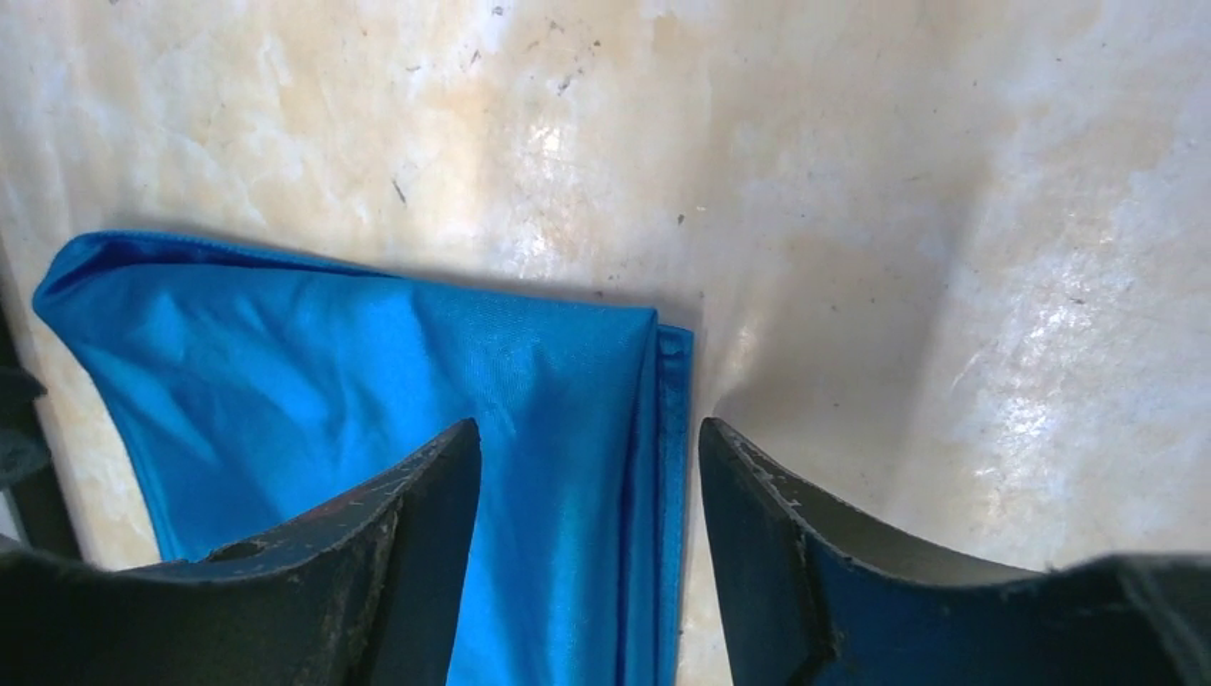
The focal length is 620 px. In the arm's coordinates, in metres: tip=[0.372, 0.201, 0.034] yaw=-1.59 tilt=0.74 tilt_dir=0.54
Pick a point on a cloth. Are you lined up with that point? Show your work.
Cloth: at (283, 365)
Spot straight below the gripper: (600, 424)
Offset right in the image ≈ -0.116 m
Offset up in the image ≈ -0.001 m
Image right, in the arm's axes = (cos(yaw), sin(yaw)) = (cos(-1.59), sin(-1.59)) = (-0.019, -1.000)
Image up, in the arm's axes = (-sin(yaw), cos(yaw)) = (1.000, -0.019)
Move = offset right × image right + offset up × image up = -0.116 × (-0.019, -1.000) + (-0.001) × (1.000, -0.019) = (0.001, 0.116) m
New position = tip + move = (0.372, 0.201) + (0.001, 0.116) = (0.373, 0.317) m
Distance to move = √(0.001² + 0.116²) = 0.116 m
Lined up (within 0.02 m)? 0.116 ≥ 0.02, so no
